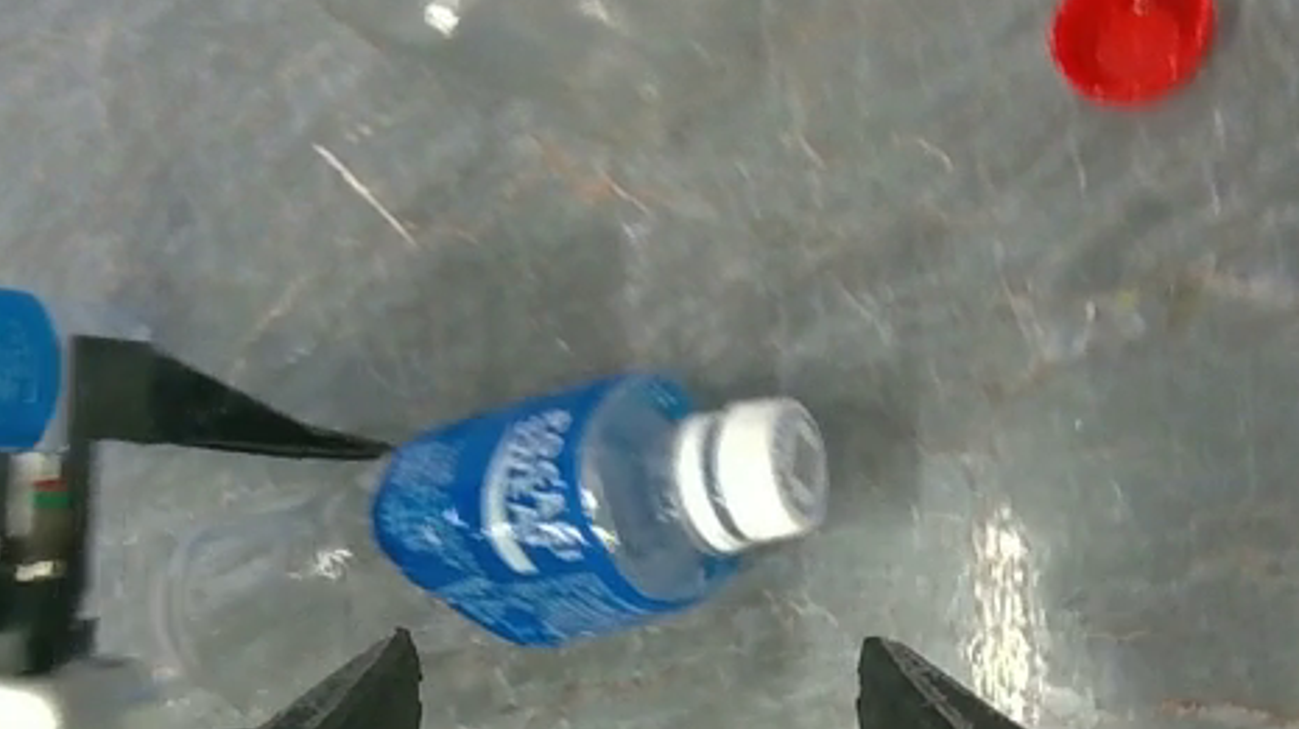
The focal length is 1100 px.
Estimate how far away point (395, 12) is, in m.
0.221
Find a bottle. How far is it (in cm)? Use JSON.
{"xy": [588, 509], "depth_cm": 22.7}
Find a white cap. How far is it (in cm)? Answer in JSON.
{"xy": [755, 453], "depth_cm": 22.5}
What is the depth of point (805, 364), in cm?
27.4
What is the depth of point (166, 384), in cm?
23.8
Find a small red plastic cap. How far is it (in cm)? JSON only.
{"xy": [1135, 20], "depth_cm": 22.2}
